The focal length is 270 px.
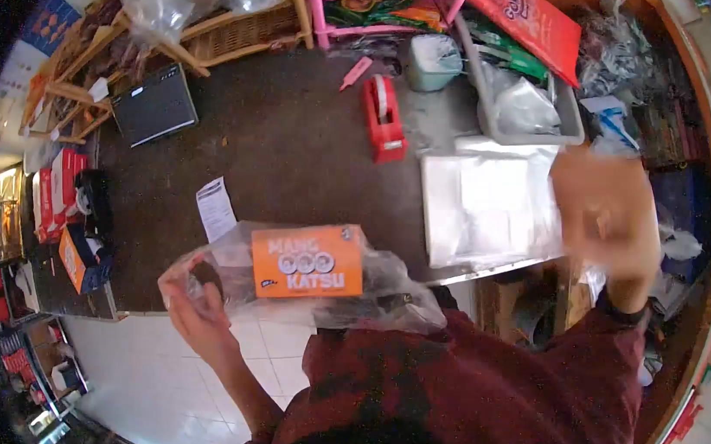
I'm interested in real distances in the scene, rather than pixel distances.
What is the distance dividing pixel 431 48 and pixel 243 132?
438 millimetres

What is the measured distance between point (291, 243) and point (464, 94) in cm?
48.9

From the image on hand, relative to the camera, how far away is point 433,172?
1.650ft

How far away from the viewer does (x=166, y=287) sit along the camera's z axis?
7.91 inches

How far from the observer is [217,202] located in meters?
0.519

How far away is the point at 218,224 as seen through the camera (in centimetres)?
51.1

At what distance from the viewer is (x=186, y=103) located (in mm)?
459

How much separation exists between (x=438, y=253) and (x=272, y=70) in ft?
1.805

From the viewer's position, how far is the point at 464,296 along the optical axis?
1429 millimetres

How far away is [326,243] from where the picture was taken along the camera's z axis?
0.409 m

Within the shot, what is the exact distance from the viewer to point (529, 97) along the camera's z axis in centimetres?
42.7

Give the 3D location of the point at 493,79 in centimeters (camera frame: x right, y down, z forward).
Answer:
(27.7, -30.0, 43.5)

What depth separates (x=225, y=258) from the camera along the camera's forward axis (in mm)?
521

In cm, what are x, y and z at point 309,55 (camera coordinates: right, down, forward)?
(-11.3, -38.1, 51.3)

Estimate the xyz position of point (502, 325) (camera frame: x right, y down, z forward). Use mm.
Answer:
(792, 562, 1203)

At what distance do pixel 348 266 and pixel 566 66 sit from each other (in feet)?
2.217
